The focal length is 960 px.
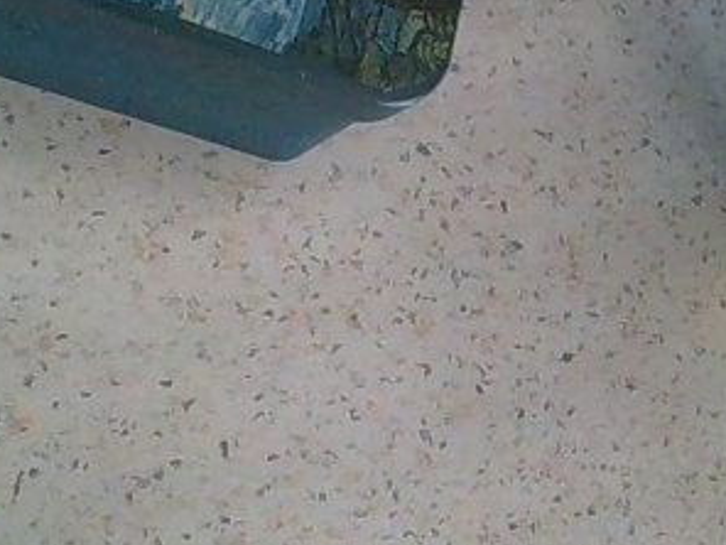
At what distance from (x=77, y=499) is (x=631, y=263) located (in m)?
0.172

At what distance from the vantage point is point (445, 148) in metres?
0.271

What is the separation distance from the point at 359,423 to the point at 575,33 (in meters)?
0.136

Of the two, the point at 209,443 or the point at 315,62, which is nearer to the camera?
the point at 315,62

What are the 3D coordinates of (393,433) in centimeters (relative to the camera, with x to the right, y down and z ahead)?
(0.9, 4.4, 25.8)

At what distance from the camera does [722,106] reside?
309 mm

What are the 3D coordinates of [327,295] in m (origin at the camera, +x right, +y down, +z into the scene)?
(-0.009, 0.006, 0.255)

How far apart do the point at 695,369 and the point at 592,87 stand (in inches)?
3.73

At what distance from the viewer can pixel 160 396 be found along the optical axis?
0.238 m

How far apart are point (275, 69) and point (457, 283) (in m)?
0.109

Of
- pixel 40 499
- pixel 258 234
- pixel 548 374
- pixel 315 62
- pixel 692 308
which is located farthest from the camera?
pixel 692 308

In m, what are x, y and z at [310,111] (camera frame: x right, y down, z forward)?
(-0.010, -0.033, 0.200)

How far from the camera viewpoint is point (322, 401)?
252mm

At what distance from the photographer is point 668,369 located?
0.961 feet

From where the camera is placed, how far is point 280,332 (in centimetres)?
25.0

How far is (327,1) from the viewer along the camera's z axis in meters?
0.180

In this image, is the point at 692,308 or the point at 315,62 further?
the point at 692,308

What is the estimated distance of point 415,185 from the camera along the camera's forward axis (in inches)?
10.50

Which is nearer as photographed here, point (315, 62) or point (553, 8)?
point (315, 62)

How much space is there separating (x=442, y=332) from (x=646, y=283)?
7.2 cm

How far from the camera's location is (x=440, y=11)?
189 millimetres

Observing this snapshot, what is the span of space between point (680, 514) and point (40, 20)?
0.228m

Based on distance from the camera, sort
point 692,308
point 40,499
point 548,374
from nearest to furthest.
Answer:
point 40,499
point 548,374
point 692,308
